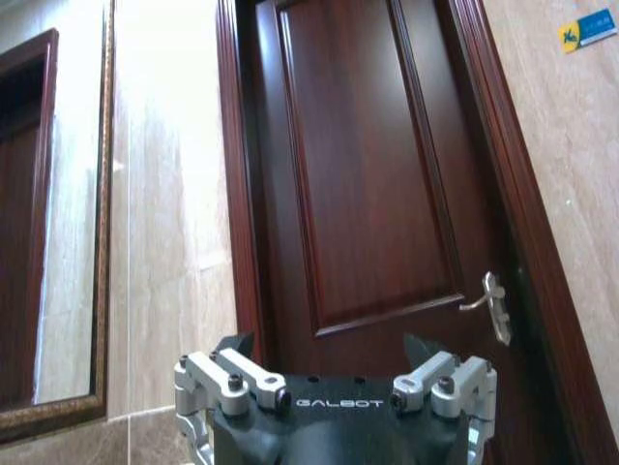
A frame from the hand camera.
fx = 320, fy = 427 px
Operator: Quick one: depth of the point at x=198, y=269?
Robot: 100.7 cm
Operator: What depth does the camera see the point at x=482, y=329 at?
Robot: 85.8 cm
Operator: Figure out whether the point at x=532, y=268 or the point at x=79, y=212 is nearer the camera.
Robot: the point at x=532, y=268
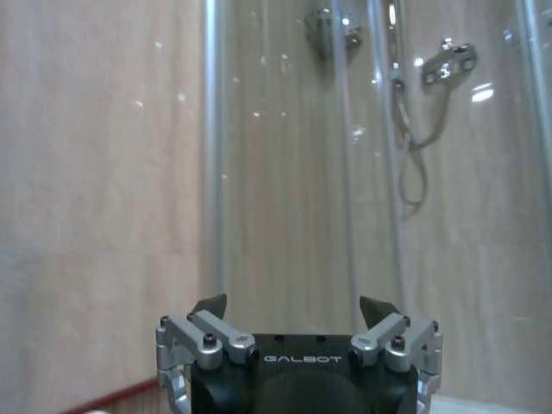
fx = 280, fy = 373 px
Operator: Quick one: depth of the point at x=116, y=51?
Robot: 63.3 cm
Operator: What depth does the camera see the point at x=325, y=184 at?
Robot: 144.1 cm
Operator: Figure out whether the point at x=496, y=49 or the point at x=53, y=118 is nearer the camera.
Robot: the point at x=53, y=118
